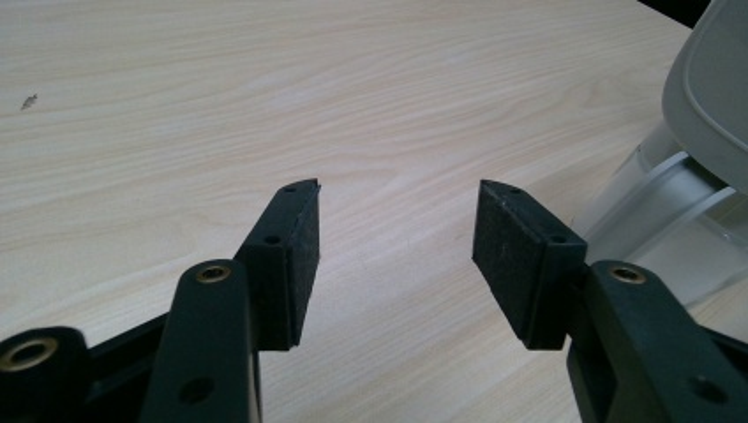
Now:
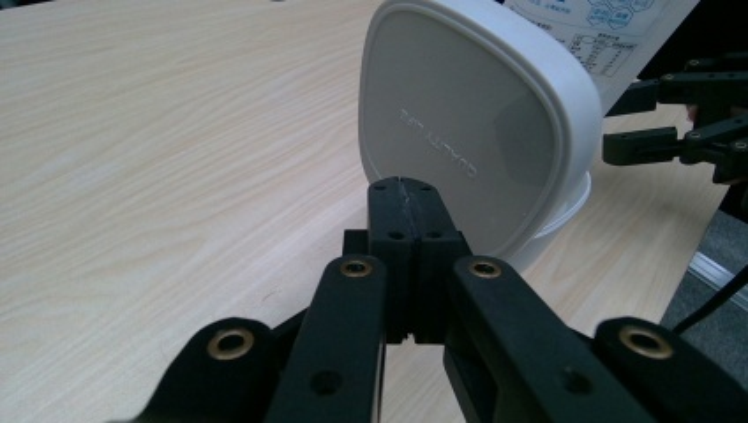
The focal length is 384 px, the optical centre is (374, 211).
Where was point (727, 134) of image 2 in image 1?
out of view
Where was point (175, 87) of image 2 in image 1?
[361, 38]
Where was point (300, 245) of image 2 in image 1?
hidden
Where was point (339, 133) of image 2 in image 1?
[518, 104]
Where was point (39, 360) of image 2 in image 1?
hidden
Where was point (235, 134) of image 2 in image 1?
[418, 87]
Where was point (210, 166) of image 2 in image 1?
[397, 110]
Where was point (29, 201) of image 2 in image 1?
[241, 108]
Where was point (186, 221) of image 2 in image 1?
[377, 152]
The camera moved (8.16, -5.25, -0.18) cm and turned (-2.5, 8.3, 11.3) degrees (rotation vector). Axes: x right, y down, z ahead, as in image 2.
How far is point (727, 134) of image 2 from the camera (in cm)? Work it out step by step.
In image 1: out of view, so can't triangulate
Estimated depth ~ 22.5 cm
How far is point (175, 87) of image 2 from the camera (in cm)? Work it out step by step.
In image 1: (361, 38)
Lens distortion: small
With the camera's turn undone = (361, 38) rotated by (2.5, -8.3, -11.3) degrees = (267, 25)
Disparity in x = 267 - 175 = 92 px
Pixels from centre = 267 - 374 = -107 px
Depth = (focal length * move right - pixels from centre * move ahead) / disparity = (384 * 8.16 - (-107) * (-0.18)) / 92 = (3133.44 - 19.26) / 92 = 3114.18 / 92 = 33.8 cm
